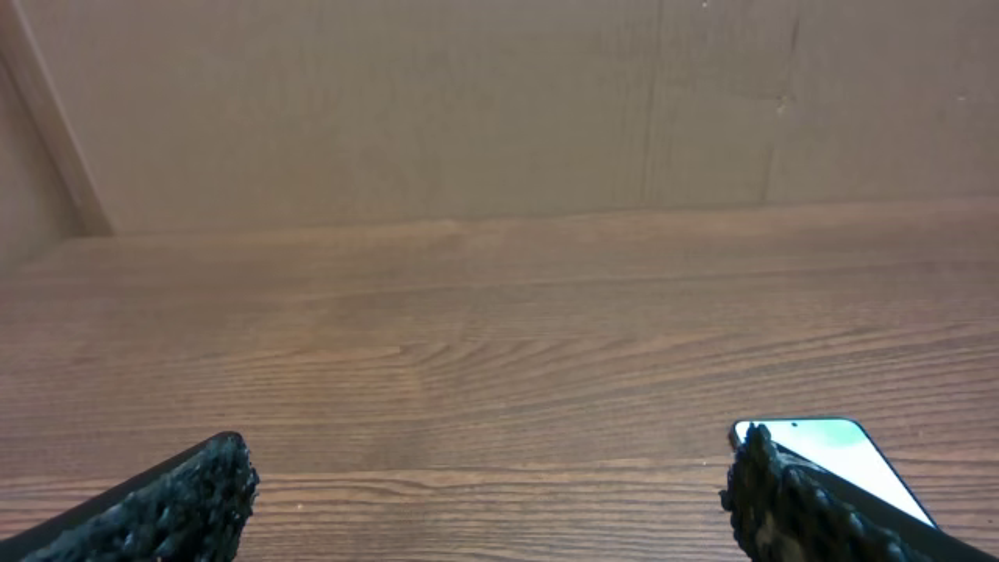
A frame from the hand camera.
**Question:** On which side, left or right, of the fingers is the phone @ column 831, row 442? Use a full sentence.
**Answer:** Measured against the claw, the phone @ column 831, row 442 lies right.

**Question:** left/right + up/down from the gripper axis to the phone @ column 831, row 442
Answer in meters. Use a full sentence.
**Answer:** Aligning the claw with the phone @ column 831, row 442 in the gripper's own frame takes 0.191 m right and 0.137 m down.

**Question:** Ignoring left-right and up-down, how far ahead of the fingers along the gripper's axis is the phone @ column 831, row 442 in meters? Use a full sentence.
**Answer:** Along the gripper's pointing direction, the phone @ column 831, row 442 lies ahead of the fingertips by 0.149 m.

